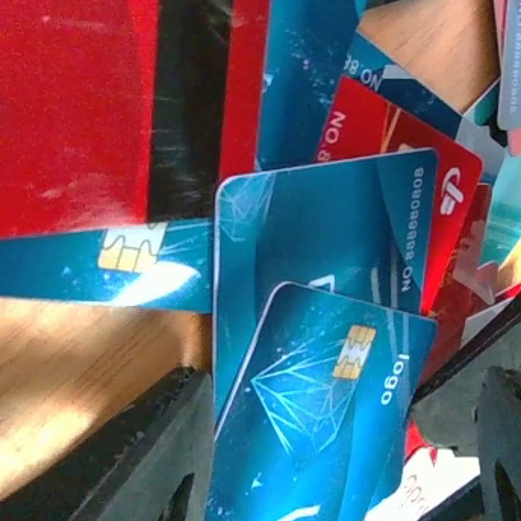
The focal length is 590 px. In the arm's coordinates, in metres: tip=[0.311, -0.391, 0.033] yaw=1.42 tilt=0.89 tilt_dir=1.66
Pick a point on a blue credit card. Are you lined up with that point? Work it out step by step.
Blue credit card: pixel (341, 226)
Where the gripper would land if it went straight down: (286, 369)
Gap right in the picture ~ 0.013 m
Gap up in the picture ~ 0.023 m
Picture right, in the arm's axes = (cos(yaw), sin(yaw)) = (cos(1.42), sin(1.42)) = (0.150, 0.989)
Picture up, in the arm's axes = (-sin(yaw), cos(yaw)) = (-0.989, 0.150)
Move = gap right * picture right + gap up * picture up = 0.013 * (0.150, 0.989) + 0.023 * (-0.989, 0.150) = (-0.021, 0.016) m
Goal = tip + move = (0.311, -0.391) + (-0.021, 0.016) = (0.290, -0.375) m
Distance to move = sqrt((-0.021)**2 + 0.016**2) = 0.026 m
Lined up (within 0.02 m)? 0.026 >= 0.02, so no
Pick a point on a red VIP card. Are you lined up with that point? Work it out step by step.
Red VIP card: pixel (365, 126)
Where the gripper would land if it went straight down: (286, 369)
Gap right in the picture ~ 0.020 m
Gap up in the picture ~ 0.040 m
Picture right, in the arm's axes = (cos(yaw), sin(yaw)) = (cos(1.42), sin(1.42)) = (0.150, 0.989)
Picture up, in the arm's axes = (-sin(yaw), cos(yaw)) = (-0.989, 0.150)
Move = gap right * picture right + gap up * picture up = 0.020 * (0.150, 0.989) + 0.040 * (-0.989, 0.150) = (-0.037, 0.026) m
Goal = tip + move = (0.311, -0.391) + (-0.037, 0.026) = (0.274, -0.365) m
Distance to move = sqrt((-0.037)**2 + 0.026**2) = 0.045 m
Lined up (within 0.02 m)? 0.045 >= 0.02, so no
